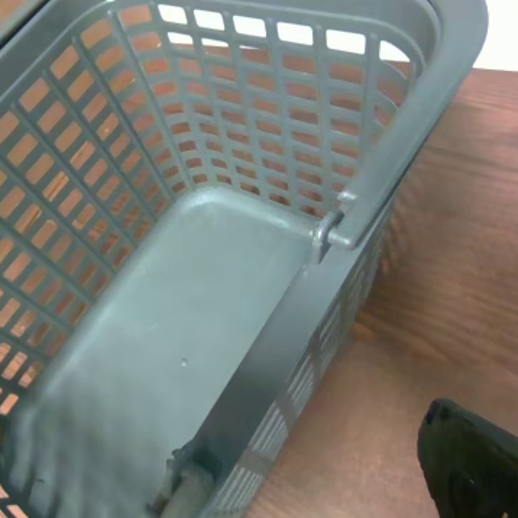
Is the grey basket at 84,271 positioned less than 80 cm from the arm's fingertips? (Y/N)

Y

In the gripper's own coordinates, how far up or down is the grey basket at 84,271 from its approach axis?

down: 14.4 cm

